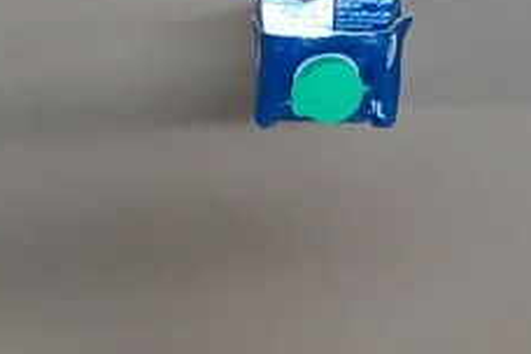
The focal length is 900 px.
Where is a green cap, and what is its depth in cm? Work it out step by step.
Position in the image: (327, 94)
Edges: (292, 88), (364, 88)
Apparent span = 364 - 292 = 72 px
Physical span ≈ 3.4 cm
Distance from the camera = focal length × physical span / apparent span = 900 × 3.4 / 72 = 42.5 cm
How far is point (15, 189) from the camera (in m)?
0.65
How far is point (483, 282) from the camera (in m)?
0.66
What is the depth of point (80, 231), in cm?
65.1
